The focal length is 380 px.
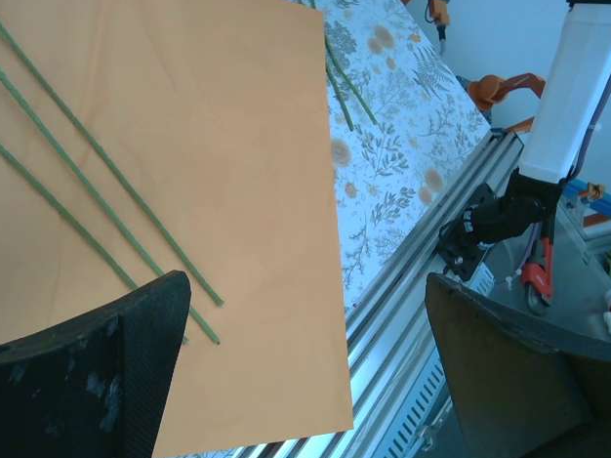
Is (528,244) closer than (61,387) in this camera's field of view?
No

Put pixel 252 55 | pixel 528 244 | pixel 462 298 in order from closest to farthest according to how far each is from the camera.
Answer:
pixel 462 298
pixel 252 55
pixel 528 244

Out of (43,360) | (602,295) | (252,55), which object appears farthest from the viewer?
(602,295)

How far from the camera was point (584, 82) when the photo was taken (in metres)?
0.406

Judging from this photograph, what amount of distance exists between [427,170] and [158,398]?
21.77 inches

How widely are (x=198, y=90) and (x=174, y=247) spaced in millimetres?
185

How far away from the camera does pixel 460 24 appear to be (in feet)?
2.442

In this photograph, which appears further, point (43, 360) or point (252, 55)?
point (252, 55)

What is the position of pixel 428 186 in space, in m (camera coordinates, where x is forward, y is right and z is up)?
(0.586, 0.189, 0.066)

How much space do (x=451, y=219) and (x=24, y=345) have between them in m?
0.588

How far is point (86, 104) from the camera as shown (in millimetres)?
355

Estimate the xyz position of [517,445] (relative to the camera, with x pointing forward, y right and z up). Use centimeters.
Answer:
(8.3, 4.7, -4.8)

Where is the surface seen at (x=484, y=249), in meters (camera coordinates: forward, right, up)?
(0.595, 0.280, -0.032)

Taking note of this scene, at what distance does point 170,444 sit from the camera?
0.308 meters

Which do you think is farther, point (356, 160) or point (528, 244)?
point (528, 244)

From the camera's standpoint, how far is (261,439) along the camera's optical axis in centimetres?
34.5

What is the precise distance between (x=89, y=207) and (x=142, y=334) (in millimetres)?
270

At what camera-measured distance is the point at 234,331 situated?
0.364m

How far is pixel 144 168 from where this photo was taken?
14.41 inches

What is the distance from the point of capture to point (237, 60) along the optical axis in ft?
1.529

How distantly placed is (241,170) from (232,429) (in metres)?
0.257

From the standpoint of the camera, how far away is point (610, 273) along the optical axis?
0.799 meters

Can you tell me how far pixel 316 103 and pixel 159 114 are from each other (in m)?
0.213
